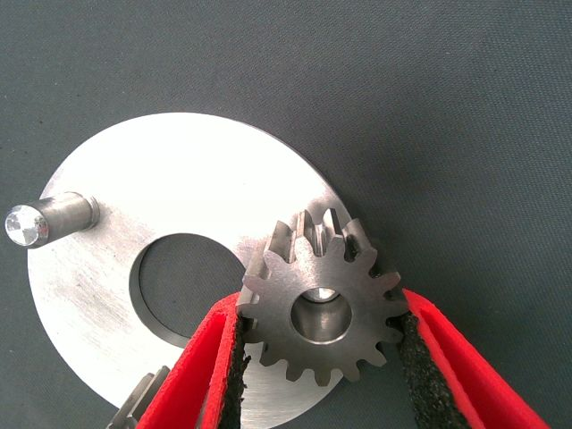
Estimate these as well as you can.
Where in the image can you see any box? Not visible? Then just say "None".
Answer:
None
Locate a bare pin with one point. Not visible? Then just say "None".
Answer:
[45, 219]
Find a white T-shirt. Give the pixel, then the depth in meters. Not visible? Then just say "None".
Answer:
None
